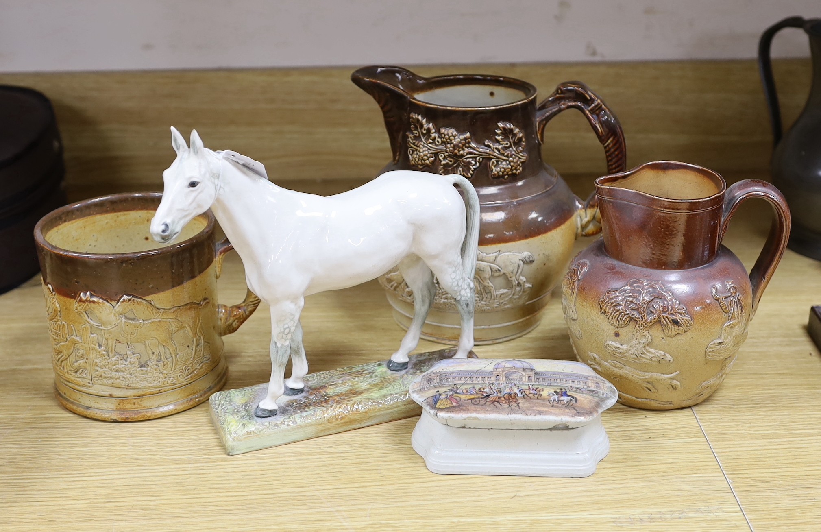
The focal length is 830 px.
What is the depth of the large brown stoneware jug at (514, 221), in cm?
75.0
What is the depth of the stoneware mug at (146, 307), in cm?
65.8
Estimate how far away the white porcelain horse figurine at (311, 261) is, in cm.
61.7
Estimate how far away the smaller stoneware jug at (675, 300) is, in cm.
64.6
